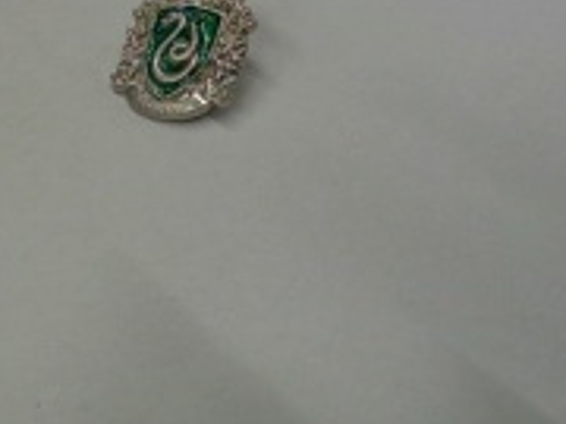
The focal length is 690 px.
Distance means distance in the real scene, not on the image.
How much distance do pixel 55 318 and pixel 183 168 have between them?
4.5 cm

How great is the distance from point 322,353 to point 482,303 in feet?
0.105

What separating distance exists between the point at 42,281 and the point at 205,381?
0.042m

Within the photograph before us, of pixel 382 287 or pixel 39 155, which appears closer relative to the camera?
pixel 382 287

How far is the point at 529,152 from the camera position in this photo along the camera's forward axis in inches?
6.03

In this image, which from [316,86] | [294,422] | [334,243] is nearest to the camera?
[294,422]

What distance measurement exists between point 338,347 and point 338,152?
0.155 feet

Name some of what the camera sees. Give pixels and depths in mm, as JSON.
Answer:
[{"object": "badge", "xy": [183, 48], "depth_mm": 163}]

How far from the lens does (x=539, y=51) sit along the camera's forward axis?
17.1 cm

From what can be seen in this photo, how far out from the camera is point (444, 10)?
181 mm

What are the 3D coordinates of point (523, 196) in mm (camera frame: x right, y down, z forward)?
(49, -3, 147)

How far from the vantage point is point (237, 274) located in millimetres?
138

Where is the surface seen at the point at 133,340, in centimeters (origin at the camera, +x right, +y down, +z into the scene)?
(-2.9, 2.5, 13.0)

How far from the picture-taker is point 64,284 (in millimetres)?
138

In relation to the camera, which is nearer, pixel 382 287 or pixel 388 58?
pixel 382 287

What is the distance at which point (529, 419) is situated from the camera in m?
0.119

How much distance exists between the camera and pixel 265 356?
0.127 meters

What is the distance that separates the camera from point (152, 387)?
0.124 meters
